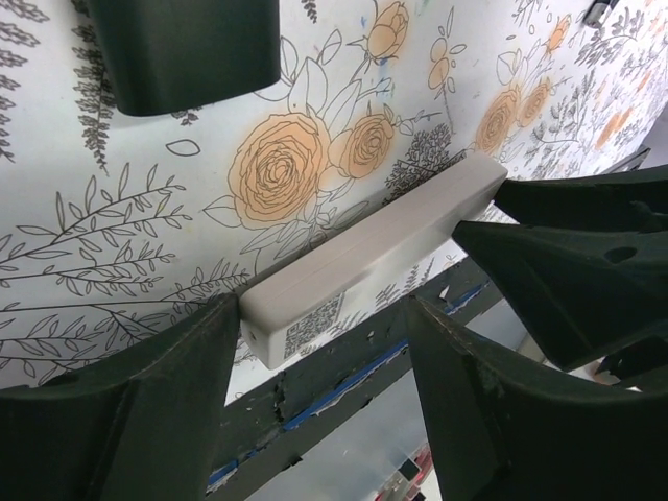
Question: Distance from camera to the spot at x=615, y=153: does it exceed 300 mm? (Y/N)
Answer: Y.

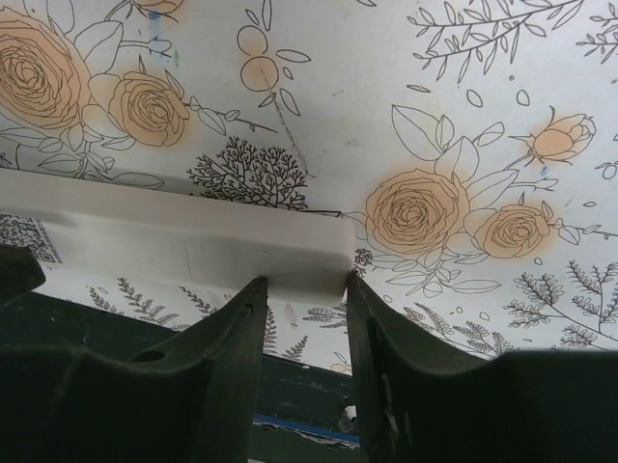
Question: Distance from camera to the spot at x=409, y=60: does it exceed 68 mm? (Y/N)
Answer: Y.

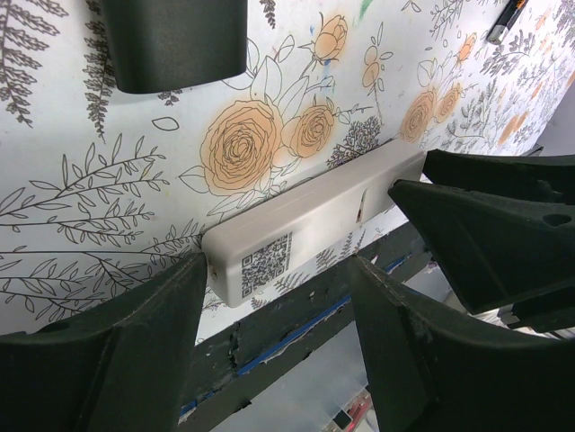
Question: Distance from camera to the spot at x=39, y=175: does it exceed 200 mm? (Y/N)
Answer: N.

